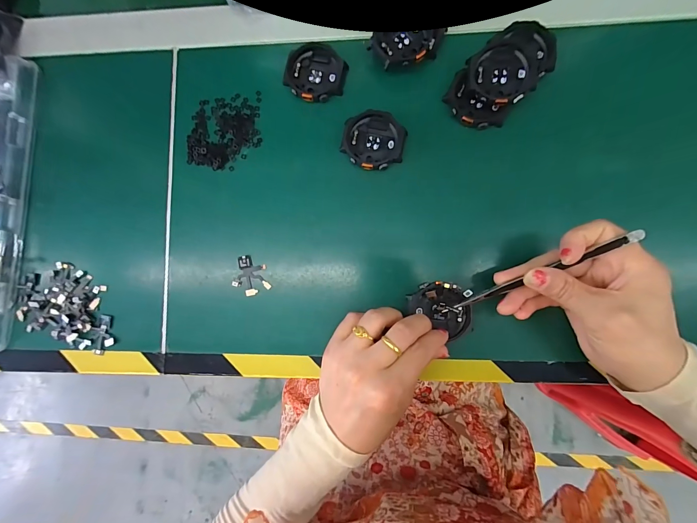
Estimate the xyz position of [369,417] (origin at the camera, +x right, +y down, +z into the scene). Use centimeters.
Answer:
(1.4, 10.5, 20.6)

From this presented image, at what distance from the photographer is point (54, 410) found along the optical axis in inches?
46.55

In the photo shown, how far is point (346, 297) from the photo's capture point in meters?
0.266

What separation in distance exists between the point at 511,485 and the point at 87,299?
48.0cm

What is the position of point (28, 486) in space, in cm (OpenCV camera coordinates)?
(-123.7, 87.0, 118.8)

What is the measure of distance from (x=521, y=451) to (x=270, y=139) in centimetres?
46.4

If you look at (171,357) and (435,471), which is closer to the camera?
(171,357)

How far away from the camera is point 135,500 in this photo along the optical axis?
3.535 feet

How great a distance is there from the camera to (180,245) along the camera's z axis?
11.16 inches

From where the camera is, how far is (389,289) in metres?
0.279

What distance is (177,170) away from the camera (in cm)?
28.6

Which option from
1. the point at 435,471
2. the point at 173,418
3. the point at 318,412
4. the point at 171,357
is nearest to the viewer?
the point at 318,412

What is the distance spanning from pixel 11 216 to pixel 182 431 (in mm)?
1031

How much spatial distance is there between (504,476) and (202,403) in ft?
3.389

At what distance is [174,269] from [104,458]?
1364mm

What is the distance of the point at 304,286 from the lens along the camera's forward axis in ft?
0.884

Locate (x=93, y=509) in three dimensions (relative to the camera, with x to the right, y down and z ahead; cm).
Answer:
(-93.6, 91.3, 113.1)

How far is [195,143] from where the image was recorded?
28.3 centimetres

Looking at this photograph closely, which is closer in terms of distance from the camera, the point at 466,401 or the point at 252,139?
the point at 252,139

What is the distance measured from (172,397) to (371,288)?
44.18 inches

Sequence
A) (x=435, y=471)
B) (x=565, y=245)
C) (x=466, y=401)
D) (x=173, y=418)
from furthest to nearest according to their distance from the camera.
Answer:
(x=173, y=418), (x=466, y=401), (x=435, y=471), (x=565, y=245)

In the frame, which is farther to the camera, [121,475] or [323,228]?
[121,475]

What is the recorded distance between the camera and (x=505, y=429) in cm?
41.0
